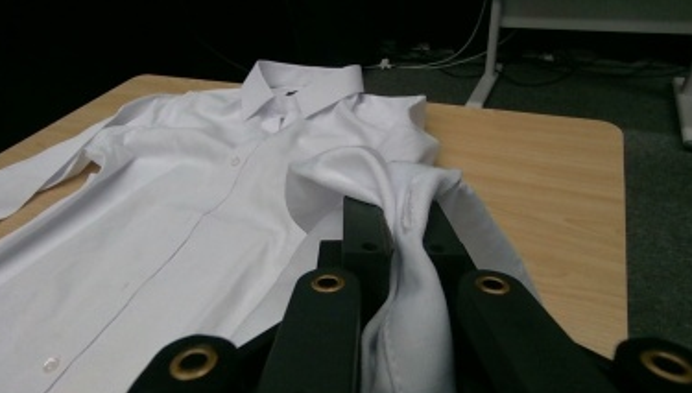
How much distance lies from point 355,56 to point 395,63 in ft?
0.935

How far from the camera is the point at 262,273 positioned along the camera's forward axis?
1.143 ft

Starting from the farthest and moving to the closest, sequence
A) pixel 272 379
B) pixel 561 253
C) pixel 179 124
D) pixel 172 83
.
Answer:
pixel 172 83
pixel 179 124
pixel 561 253
pixel 272 379

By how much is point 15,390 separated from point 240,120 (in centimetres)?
37.5

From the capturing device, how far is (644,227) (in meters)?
1.087

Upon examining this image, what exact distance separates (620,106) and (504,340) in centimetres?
185.0

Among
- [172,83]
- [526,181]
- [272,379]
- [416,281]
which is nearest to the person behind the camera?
[272,379]

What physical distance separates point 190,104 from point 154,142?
0.101 meters

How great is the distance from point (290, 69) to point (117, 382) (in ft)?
1.548

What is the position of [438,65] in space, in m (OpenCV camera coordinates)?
(0.470, -0.667, 2.022)

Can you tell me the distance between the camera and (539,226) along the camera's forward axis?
34.7 centimetres

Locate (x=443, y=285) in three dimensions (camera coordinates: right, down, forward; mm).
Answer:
(20, 18, 83)

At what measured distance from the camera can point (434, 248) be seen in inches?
3.44

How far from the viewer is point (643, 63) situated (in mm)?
1751

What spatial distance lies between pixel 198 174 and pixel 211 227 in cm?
10.2

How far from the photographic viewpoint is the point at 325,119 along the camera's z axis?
495 mm

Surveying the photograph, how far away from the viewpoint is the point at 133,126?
0.552m

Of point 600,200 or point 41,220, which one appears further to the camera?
point 41,220

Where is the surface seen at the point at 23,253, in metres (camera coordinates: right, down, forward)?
(-0.329, 0.058, 0.411)

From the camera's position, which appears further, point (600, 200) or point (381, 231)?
point (600, 200)

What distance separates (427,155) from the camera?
0.411 meters

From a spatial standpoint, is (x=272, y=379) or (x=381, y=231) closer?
(x=272, y=379)

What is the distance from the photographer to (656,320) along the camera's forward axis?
0.892 meters
